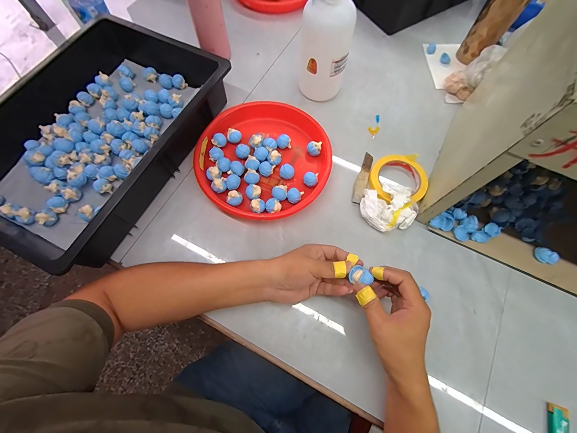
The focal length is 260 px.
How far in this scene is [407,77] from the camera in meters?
0.60

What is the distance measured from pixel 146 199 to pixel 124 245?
8.9cm

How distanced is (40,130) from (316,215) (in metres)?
0.55

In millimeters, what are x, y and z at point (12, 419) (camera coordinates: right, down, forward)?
(-217, 160, 201)

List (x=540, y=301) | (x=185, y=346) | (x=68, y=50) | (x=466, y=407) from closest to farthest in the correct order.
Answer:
1. (x=466, y=407)
2. (x=540, y=301)
3. (x=68, y=50)
4. (x=185, y=346)

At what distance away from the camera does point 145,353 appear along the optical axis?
3.351 ft

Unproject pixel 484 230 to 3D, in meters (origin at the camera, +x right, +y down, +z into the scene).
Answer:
(0.336, 0.024, 0.438)

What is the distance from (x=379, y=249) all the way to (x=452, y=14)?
69.0 centimetres

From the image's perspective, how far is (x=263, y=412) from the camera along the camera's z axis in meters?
0.44

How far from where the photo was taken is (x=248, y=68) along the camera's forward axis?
0.60 metres

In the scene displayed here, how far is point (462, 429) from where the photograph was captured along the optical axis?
35.7cm

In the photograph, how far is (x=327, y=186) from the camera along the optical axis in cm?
49.7

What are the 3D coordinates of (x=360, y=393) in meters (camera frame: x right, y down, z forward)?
(0.104, 0.256, 0.370)

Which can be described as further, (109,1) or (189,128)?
(109,1)

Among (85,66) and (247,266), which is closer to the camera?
(247,266)

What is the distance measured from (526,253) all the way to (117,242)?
69.2 centimetres

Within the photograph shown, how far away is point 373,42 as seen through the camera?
0.63 meters

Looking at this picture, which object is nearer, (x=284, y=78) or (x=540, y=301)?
(x=540, y=301)

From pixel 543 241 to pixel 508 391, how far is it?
246 millimetres

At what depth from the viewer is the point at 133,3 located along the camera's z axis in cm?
75.2

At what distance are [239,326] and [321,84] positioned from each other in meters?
0.48

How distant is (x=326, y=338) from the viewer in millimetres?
396

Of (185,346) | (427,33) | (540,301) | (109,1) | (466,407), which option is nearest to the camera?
(466,407)
